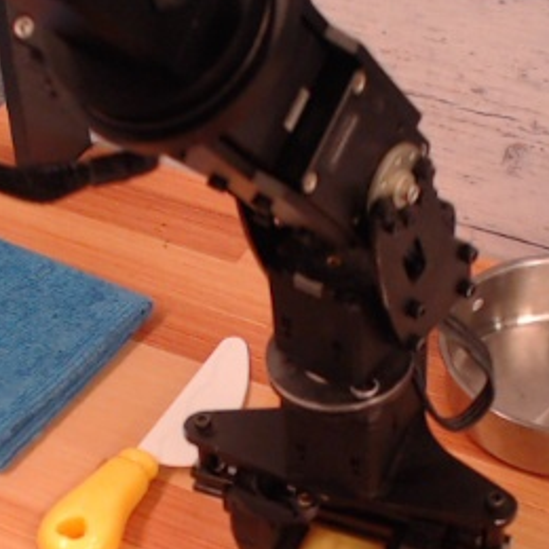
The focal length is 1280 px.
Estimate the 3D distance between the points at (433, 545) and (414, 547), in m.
0.006
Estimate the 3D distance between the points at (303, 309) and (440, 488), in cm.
7.7
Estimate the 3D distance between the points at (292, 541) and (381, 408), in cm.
9.8
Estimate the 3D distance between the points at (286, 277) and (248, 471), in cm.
8.9
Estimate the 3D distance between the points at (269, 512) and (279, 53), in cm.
19.2
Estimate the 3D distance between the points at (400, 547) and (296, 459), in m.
0.042
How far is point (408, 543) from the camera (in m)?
0.375
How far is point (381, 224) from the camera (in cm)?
28.6
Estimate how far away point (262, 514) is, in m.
0.390
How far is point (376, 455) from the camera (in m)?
0.357
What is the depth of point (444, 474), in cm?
37.4
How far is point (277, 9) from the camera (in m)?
0.221
